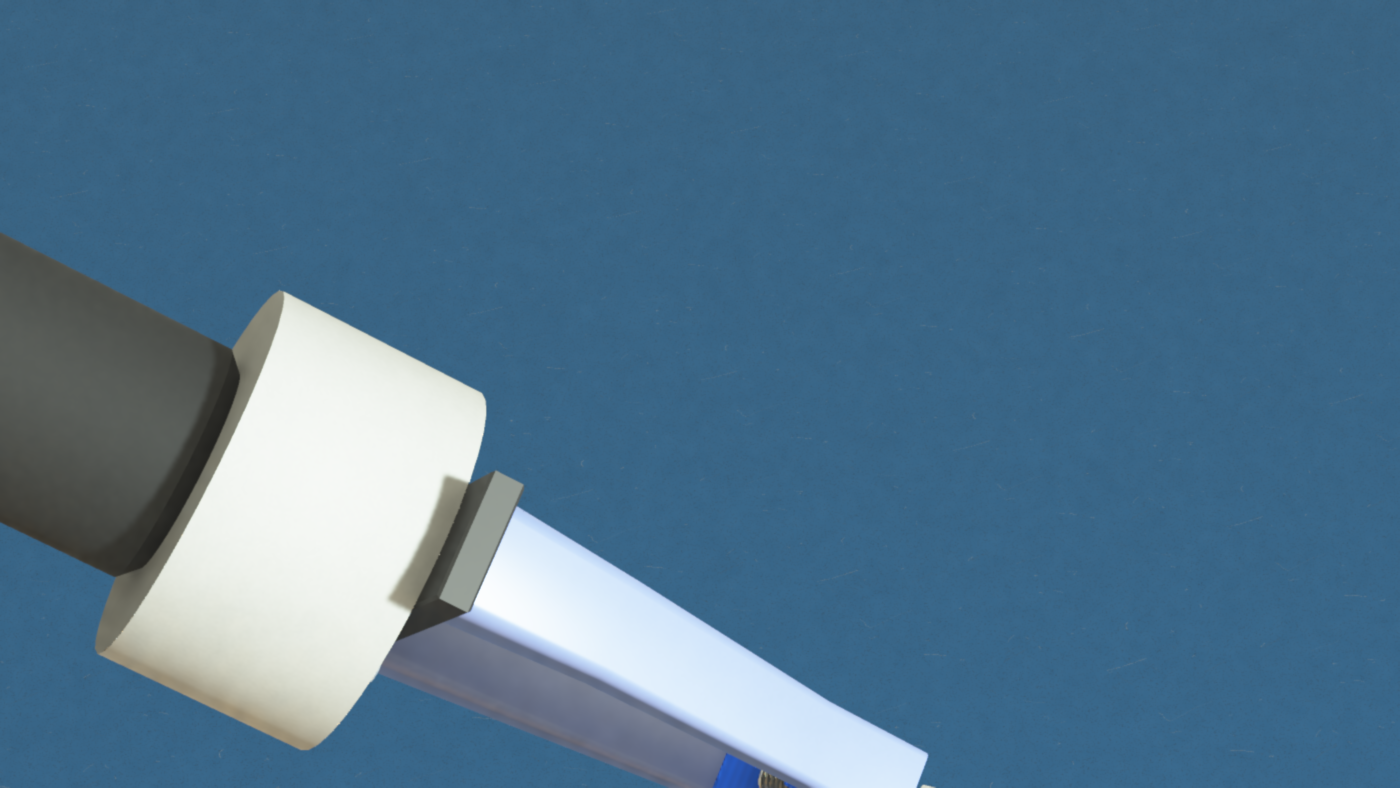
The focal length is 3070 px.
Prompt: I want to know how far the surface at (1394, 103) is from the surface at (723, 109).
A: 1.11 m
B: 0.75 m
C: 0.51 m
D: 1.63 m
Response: B

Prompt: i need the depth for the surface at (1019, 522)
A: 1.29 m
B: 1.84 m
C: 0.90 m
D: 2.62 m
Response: D

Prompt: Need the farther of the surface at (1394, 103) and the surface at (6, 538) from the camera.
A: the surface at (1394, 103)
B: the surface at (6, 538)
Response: A

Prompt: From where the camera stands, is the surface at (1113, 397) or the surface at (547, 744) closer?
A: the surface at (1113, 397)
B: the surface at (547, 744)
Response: B

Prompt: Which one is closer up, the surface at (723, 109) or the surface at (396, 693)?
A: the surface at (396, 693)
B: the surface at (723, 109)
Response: A

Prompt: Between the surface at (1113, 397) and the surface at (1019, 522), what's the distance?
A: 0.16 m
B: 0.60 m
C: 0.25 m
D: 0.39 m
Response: C

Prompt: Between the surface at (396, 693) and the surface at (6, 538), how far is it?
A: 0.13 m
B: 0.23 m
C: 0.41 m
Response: C

